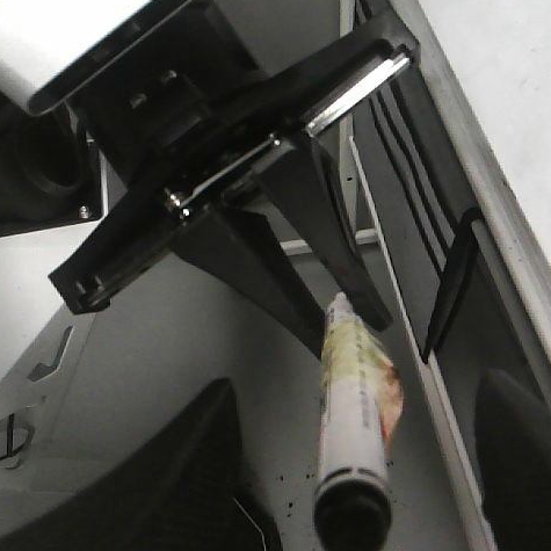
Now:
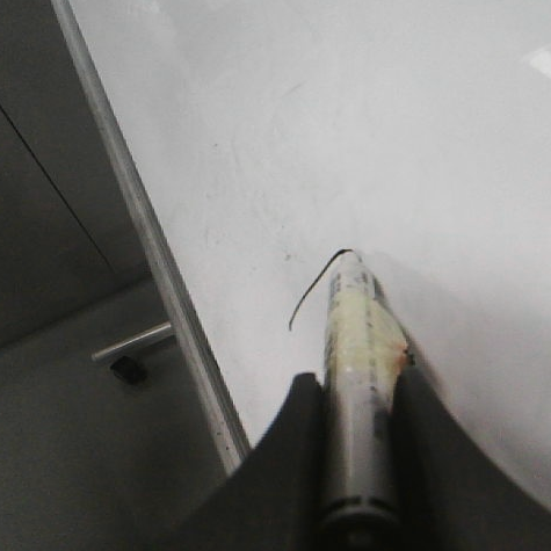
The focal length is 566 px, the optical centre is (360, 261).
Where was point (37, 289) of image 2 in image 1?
hidden
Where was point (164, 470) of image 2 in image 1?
[251, 375]
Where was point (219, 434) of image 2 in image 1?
[505, 249]
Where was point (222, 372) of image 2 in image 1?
[514, 201]
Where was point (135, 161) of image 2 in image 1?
[433, 27]
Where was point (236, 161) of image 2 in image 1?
out of view
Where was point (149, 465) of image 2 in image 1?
[238, 367]
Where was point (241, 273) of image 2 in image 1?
out of view
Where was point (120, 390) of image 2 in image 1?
[225, 295]
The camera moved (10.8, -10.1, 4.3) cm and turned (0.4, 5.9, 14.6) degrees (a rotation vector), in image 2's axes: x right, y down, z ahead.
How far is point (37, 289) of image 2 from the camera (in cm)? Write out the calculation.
Match in image 1: hidden, so can't triangulate
Depth ≈ 125.1 cm
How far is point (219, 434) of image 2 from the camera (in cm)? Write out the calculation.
Match in image 1: (505, 249)
Lens distortion: small
With the camera's turn undone = (505, 249) rotated by (-0.4, -5.9, -14.6) degrees = (438, 225)
Parallax in x = 438 − 219 = 219 px
Pixels from centre = 438 − 360 = 78 px
Depth = (focal length × move right − pixels from centre × move ahead) ÷ parallax = (566 × 10.8 − 78 × 4.3) ÷ 219 = (6112.8 − 335.4) ÷ 219 = 5777.4 ÷ 219 = 26.4 cm
